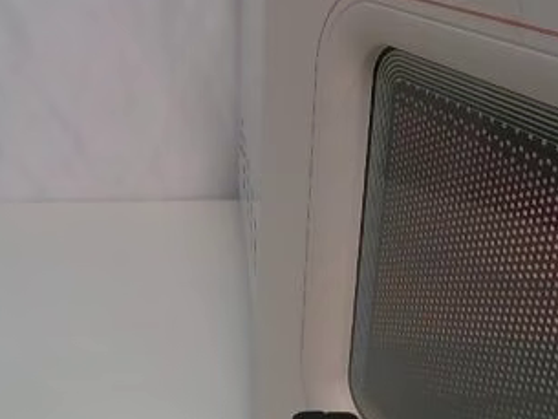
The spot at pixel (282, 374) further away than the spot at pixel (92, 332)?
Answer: Nope.
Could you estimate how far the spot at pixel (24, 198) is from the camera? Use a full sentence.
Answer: The distance from the camera to the spot at pixel (24, 198) is 22.1 inches.
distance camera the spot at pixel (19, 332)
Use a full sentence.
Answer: The camera is separated from the spot at pixel (19, 332) by 16.0 inches.
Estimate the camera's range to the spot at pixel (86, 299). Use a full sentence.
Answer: The distance from the camera to the spot at pixel (86, 299) is 17.3 inches.
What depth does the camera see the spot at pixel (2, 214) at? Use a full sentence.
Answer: Measured from the camera, the spot at pixel (2, 214) is 21.1 inches away.
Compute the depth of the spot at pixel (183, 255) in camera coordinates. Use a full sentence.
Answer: The scene depth at the spot at pixel (183, 255) is 19.4 inches.
